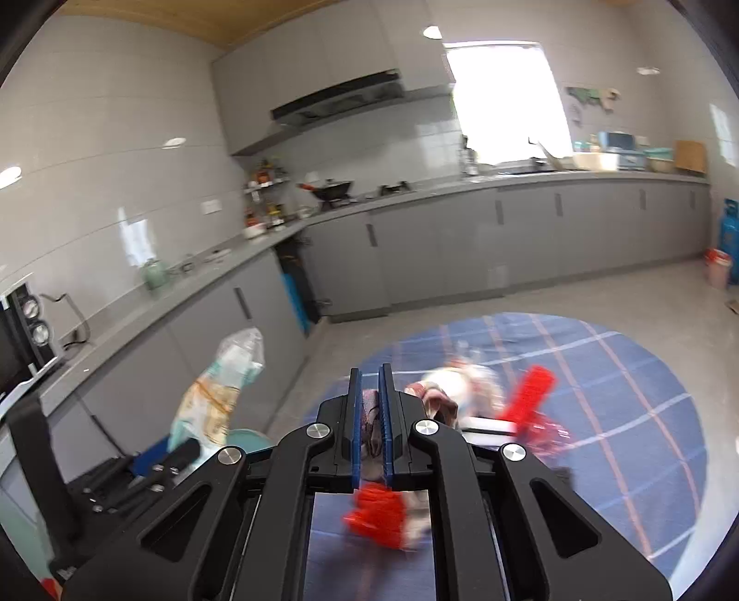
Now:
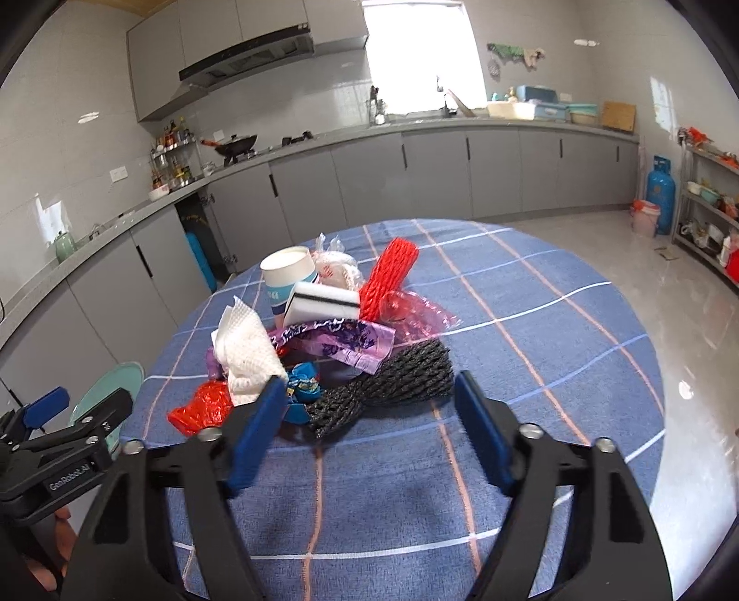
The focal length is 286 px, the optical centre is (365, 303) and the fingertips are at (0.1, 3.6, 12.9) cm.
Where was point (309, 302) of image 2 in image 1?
[478, 435]
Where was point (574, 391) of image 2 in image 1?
[645, 499]
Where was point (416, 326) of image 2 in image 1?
[545, 440]
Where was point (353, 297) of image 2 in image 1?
[506, 426]
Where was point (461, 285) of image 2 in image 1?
[577, 398]
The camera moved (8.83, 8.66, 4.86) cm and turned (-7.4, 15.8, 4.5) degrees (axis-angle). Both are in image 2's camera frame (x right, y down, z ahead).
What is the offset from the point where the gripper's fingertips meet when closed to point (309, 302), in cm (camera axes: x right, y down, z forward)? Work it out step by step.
Same point in image 1: (478, 435)
Lens distortion: too large to triangulate
Depth ≈ 22.2 cm
Right of the camera = (x − centre x) × depth ÷ focal length = (309 − 365) × 22.2 ÷ 286 = -4.3 cm
Down from the camera = (y − centre y) × depth ÷ focal length = (302 − 303) × 22.2 ÷ 286 = -0.1 cm
From the fingertips = (right, down, depth) − fingertips = (-4.3, -0.1, 22.2) − (0.1, 3.6, 12.9) = (-4.4, -3.7, 9.3) cm
Between the fingers? no
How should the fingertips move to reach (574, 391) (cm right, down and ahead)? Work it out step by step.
Same point in image 1: (645, 499)
Lens distortion: too large to triangulate
Depth ≈ 16.7 cm
Right of the camera ≈ 15.9 cm
Down from the camera ≈ 6.7 cm
From the fingertips = (right, down, depth) − fingertips = (15.9, 6.7, 16.7) − (0.1, 3.6, 12.9) = (15.8, 3.1, 3.8) cm
Between the fingers? no
